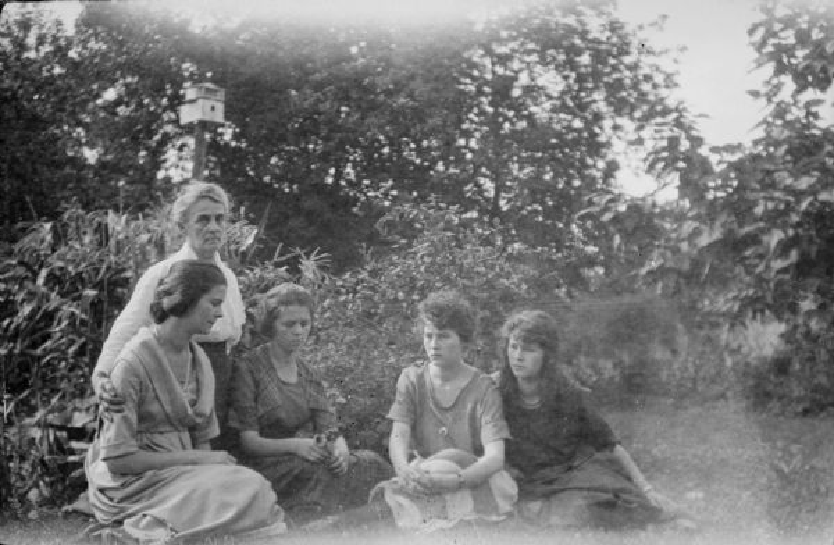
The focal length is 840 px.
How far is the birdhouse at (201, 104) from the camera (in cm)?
418.0
